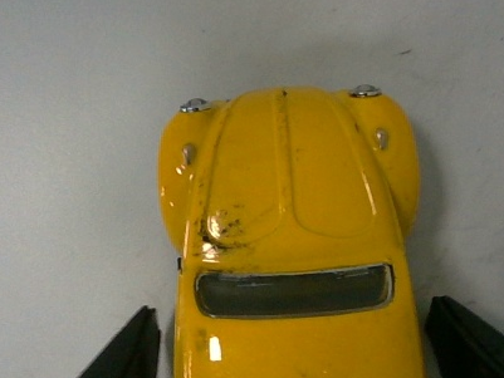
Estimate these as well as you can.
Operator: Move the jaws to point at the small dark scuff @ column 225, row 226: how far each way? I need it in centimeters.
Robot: Approximately 0.9 centimeters to the left and 2.4 centimeters up.
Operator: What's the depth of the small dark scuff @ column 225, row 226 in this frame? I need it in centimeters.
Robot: About 8.5 centimeters.
